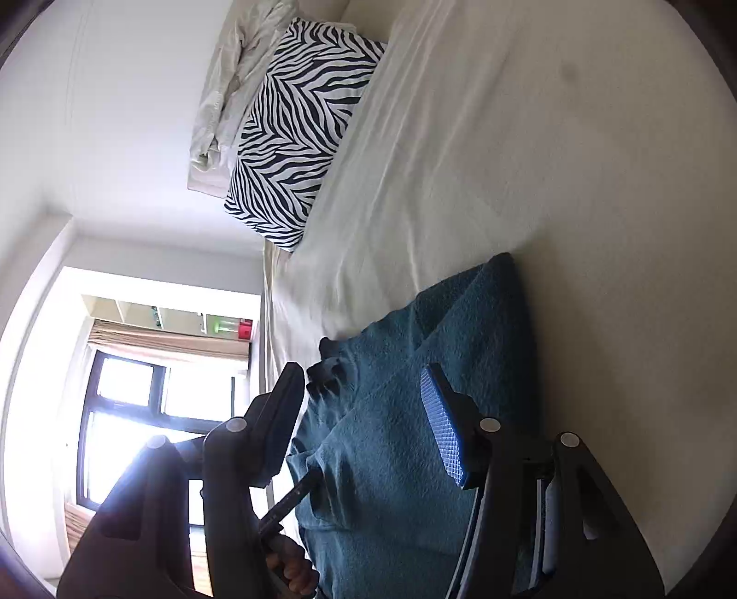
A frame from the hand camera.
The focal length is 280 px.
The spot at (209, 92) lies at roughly 55.6 centimeters from the camera.
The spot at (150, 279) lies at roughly 175.8 centimeters from the camera.
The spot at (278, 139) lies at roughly 54.3 centimeters from the camera.
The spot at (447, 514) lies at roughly 12.5 centimeters from the camera.
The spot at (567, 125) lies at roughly 9.6 centimeters from the camera.
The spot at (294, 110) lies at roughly 49.1 centimeters from the camera.
